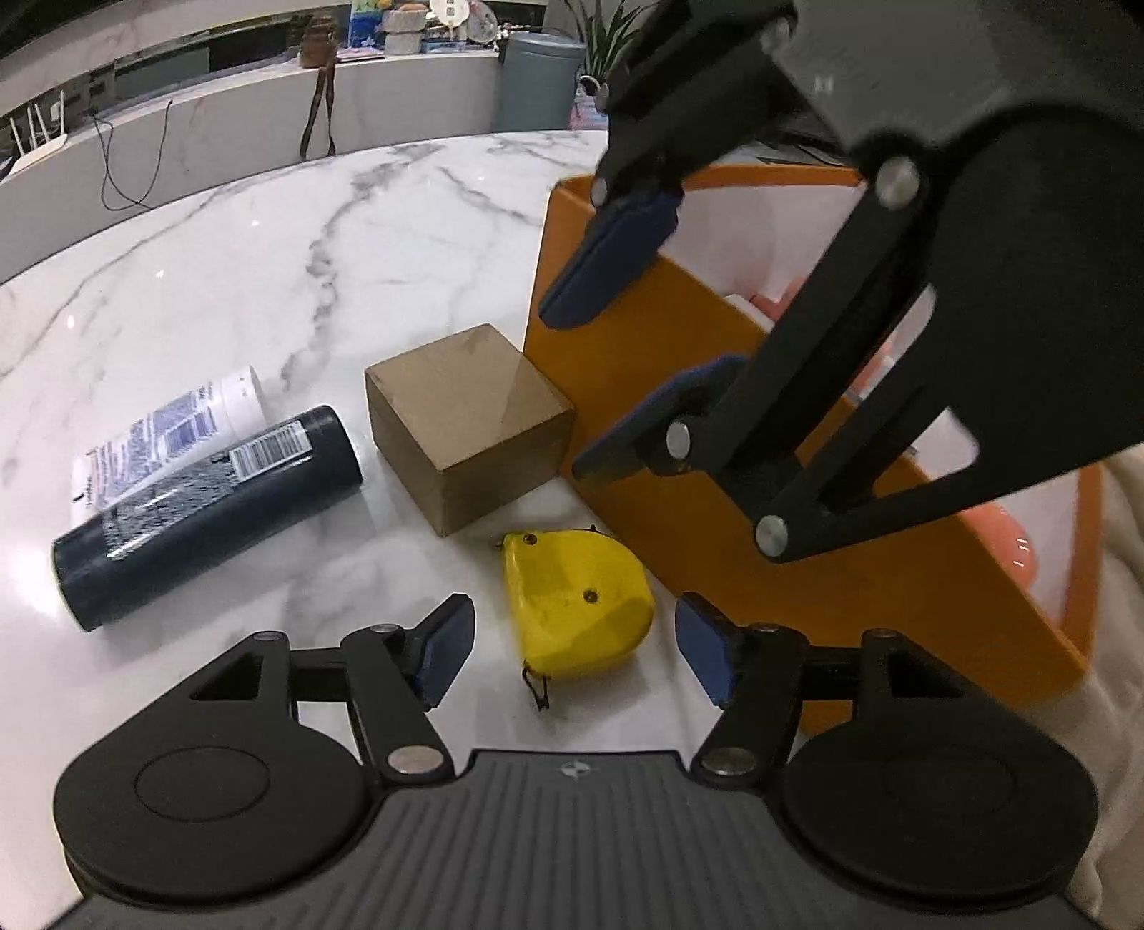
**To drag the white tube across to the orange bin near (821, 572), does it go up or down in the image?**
down

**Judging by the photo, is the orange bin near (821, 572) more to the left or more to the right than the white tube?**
right

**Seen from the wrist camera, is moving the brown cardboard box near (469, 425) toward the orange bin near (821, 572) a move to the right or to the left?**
right

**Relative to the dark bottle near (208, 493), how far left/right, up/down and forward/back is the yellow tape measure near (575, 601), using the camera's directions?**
0.133m right; 0.036m down; 0.017m forward

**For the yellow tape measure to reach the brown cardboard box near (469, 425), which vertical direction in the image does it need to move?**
up

